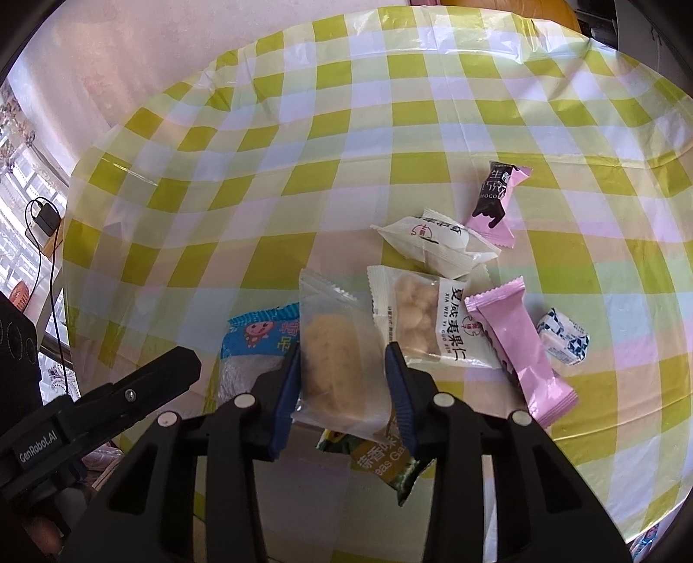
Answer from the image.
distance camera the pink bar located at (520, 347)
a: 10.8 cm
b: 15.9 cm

a

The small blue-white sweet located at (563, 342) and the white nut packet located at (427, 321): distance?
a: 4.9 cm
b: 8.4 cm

b

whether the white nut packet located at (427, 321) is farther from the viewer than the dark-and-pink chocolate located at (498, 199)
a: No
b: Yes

a

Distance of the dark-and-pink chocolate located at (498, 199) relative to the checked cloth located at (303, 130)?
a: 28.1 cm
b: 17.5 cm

a

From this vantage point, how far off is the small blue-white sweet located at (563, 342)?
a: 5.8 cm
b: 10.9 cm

b

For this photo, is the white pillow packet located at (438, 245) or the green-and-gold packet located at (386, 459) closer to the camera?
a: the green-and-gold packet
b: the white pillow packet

a

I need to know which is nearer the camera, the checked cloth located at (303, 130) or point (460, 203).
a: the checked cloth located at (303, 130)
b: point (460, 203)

b

